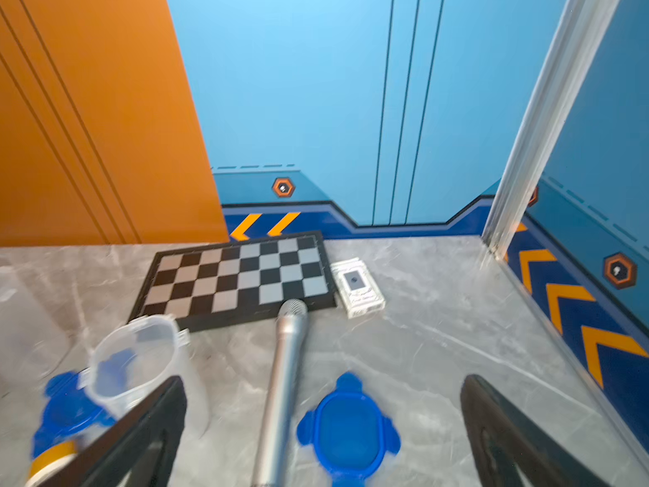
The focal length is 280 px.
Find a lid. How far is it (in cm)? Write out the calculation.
Pixel: (347, 428)
Endpoints: (317, 457), (378, 407)
Size in the image = √((378 - 317)² + (457 - 407)²) = 79 px
Physical size ≈ 8.4 cm
Depth = focal length · physical size / size in the image = 280 · 8.4 / 79 = 29.8 cm
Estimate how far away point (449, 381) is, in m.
0.375
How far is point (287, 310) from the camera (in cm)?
40.8
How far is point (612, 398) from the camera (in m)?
0.393
